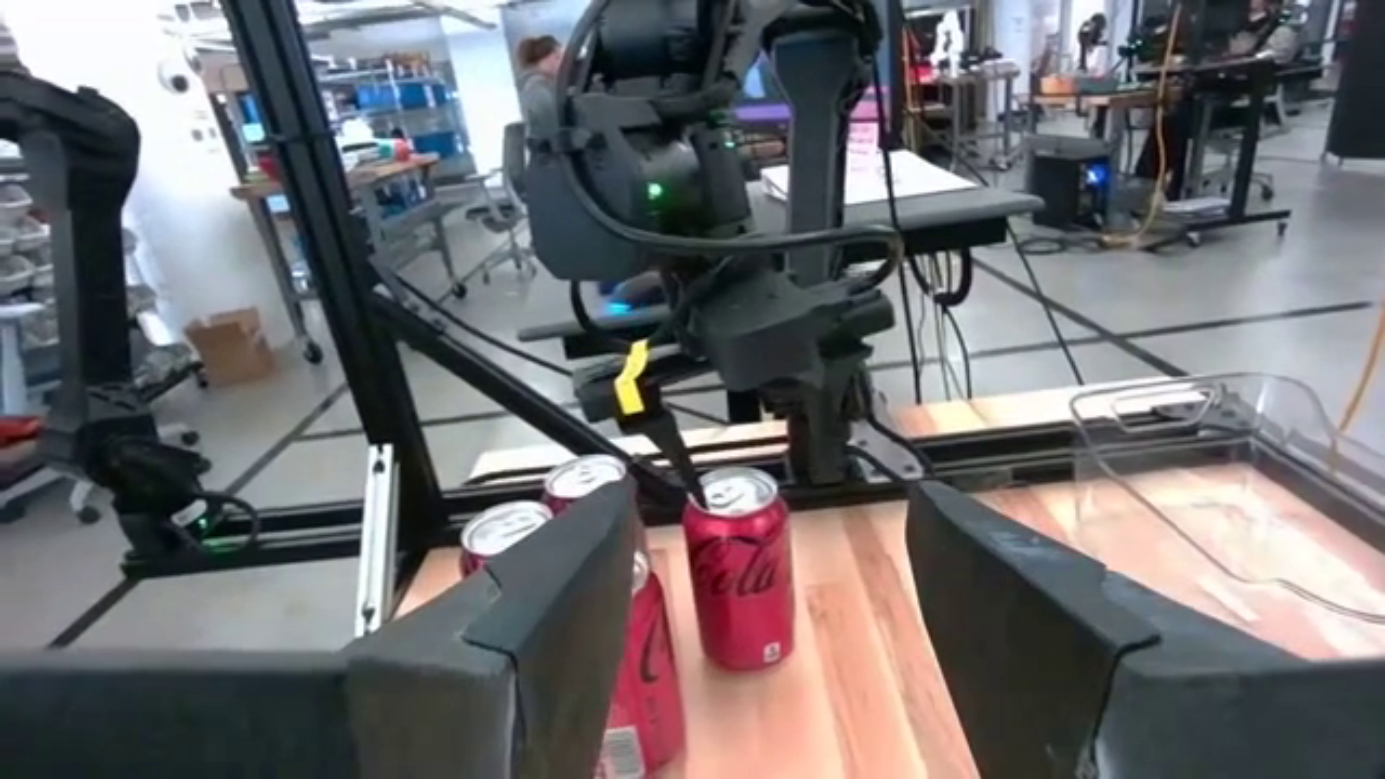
The length of the cylindrical red can seen at (739, 568) is about 13.0 cm.
In reality, the cylindrical red can seen at (739, 568) is 6.1 cm wide.
The cylindrical red can seen at (739, 568) has a depth from the camera of 41.7 cm.
